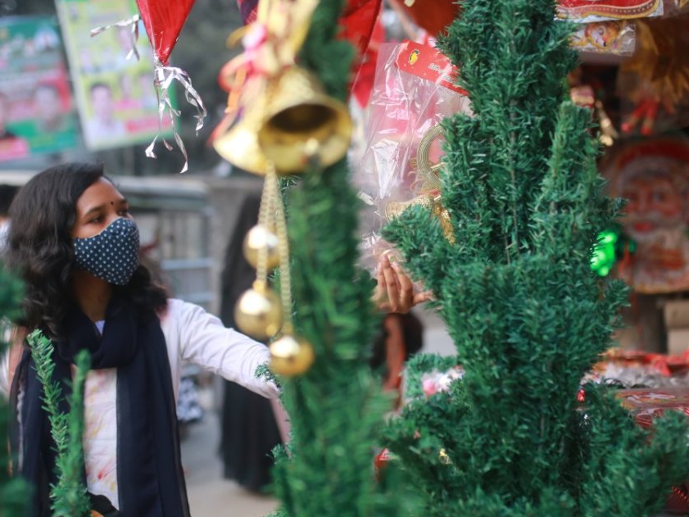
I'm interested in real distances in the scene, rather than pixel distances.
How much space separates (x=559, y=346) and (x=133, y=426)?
1126mm

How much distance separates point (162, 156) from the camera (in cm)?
1380

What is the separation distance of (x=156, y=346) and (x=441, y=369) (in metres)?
0.78

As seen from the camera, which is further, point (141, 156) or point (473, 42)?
point (141, 156)

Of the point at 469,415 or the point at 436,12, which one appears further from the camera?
the point at 436,12

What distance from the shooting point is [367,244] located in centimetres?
204

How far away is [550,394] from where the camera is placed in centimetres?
131

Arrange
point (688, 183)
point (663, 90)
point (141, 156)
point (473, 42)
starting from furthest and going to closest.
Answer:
point (141, 156), point (688, 183), point (663, 90), point (473, 42)

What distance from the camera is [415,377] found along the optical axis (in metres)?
1.97

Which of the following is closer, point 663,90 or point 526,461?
point 526,461

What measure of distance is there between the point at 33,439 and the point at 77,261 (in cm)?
43

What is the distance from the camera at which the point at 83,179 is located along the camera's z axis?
81.4 inches

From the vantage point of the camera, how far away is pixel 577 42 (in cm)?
216

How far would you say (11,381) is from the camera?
200 centimetres

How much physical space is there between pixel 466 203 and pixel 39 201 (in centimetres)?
113

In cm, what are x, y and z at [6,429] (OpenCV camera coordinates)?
(-41, 21, 100)

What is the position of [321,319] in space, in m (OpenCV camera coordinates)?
(-0.03, 0.07, 0.99)

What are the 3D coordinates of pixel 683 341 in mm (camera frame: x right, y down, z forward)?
(1651, 403, 4042)

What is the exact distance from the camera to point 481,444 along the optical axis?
1317 mm

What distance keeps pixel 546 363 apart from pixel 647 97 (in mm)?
2687

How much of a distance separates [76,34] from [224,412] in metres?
4.85

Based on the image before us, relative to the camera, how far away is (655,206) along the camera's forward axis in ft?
13.8

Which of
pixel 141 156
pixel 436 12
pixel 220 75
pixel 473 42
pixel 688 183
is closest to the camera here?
pixel 220 75
